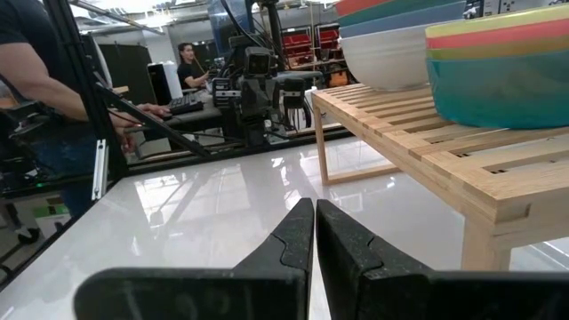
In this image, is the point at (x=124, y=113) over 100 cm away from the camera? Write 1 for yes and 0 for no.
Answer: 0
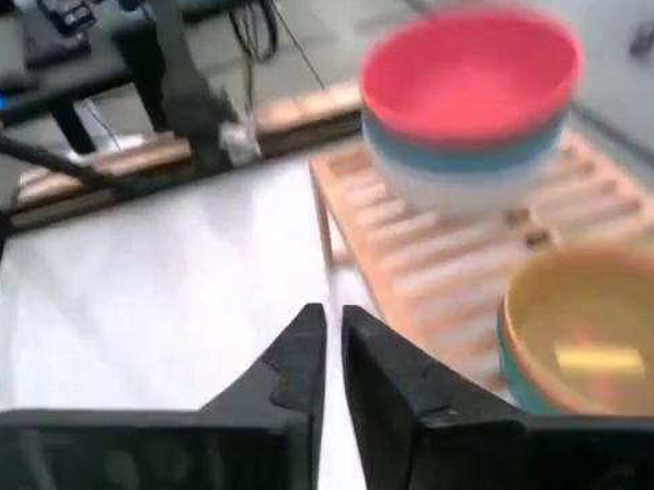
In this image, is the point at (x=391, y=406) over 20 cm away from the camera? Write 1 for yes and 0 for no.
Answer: 0
